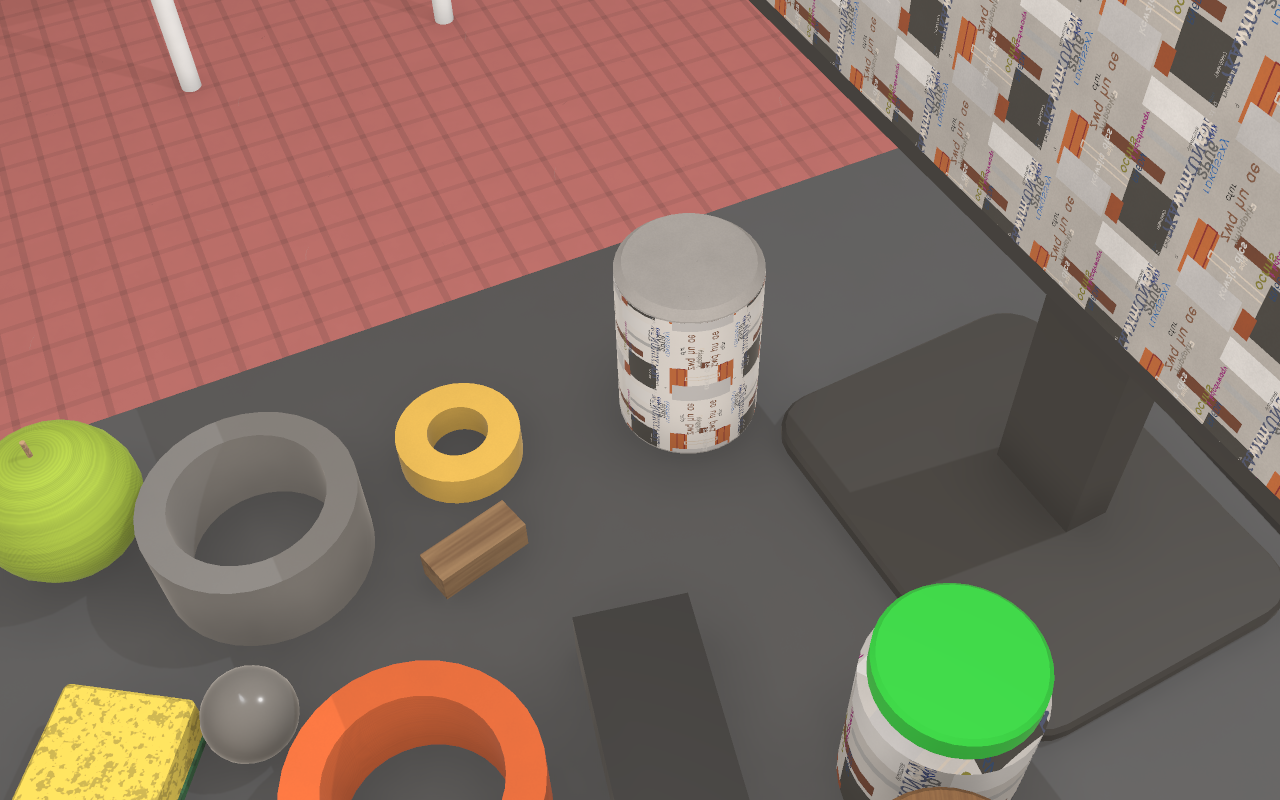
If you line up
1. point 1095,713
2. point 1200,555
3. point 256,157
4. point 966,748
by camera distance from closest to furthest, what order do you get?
1. point 966,748
2. point 1095,713
3. point 1200,555
4. point 256,157

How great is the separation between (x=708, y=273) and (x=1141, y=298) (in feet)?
0.66

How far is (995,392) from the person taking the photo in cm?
71.9

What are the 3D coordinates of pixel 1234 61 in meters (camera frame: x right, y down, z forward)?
(0.195, -0.111, 0.440)

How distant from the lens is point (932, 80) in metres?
0.60

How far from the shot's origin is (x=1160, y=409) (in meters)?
0.72

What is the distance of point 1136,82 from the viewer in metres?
0.48

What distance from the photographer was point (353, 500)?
636mm

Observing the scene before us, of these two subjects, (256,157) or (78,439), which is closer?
(78,439)

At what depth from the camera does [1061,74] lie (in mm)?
519

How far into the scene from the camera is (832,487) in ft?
2.24

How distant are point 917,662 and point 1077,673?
0.14 m

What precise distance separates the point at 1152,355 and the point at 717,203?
4.048ft

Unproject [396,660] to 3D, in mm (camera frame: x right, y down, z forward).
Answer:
(-115, 124, 636)

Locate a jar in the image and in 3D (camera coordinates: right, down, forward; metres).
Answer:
(946, 697), at (0.114, 0.110, 0.498)

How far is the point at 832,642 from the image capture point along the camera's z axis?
63.7 centimetres

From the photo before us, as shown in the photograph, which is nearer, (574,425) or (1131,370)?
(1131,370)

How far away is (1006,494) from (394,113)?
1.38m
